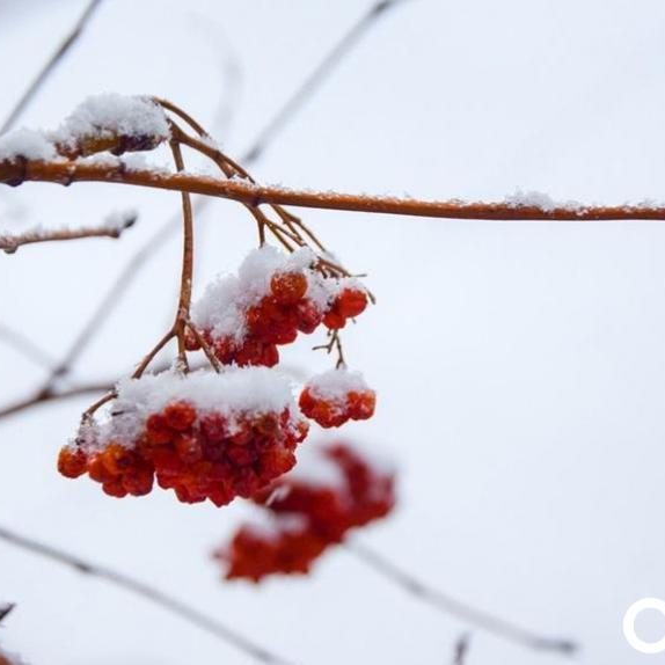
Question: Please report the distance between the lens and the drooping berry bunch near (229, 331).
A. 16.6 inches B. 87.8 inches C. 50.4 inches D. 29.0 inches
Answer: A. 16.6 inches

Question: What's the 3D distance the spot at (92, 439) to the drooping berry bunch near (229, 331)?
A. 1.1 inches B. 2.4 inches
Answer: B. 2.4 inches

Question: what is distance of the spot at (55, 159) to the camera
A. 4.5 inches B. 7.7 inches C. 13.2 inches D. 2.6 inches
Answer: C. 13.2 inches

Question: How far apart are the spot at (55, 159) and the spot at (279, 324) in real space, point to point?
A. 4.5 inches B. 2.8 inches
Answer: A. 4.5 inches

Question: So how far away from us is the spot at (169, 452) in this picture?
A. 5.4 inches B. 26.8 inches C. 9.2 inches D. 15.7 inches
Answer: D. 15.7 inches

